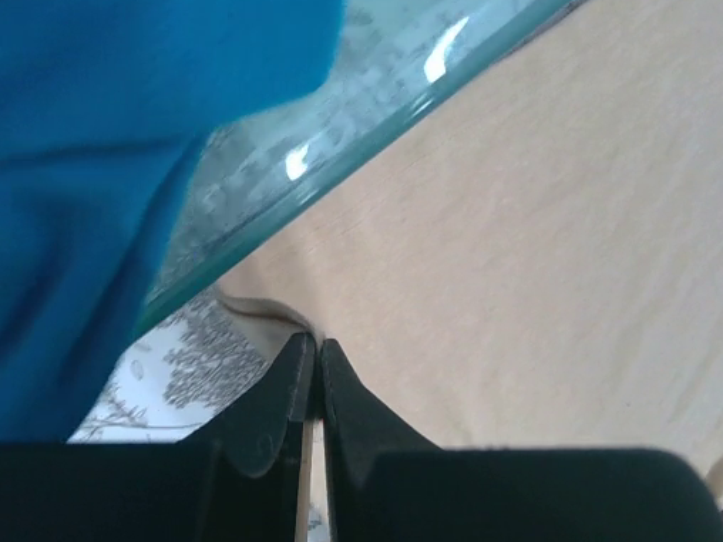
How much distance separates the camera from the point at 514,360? The depth is 11.7 in.
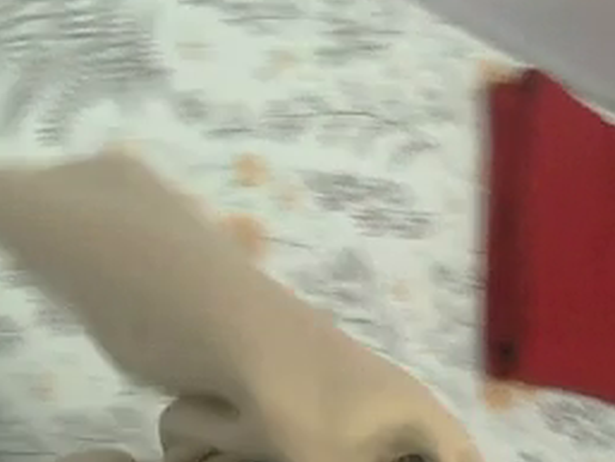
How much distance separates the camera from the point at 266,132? The depth is 20.2 in.
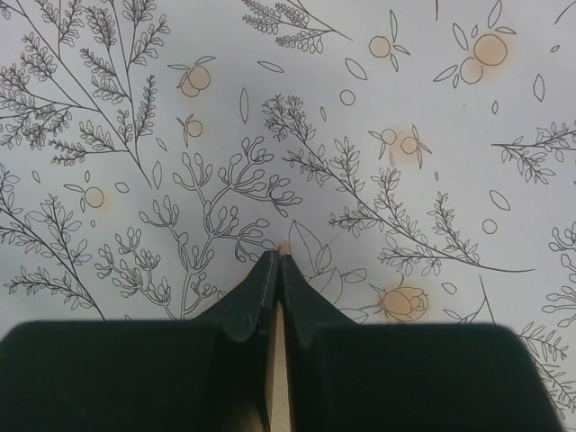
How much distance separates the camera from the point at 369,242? The depth is 5.9 in.
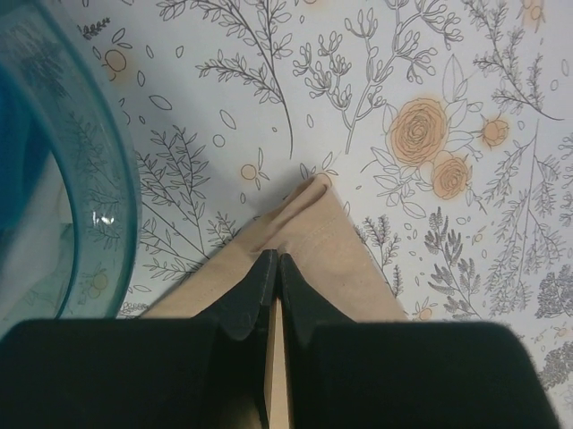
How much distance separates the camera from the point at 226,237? The depth is 7.7 in.
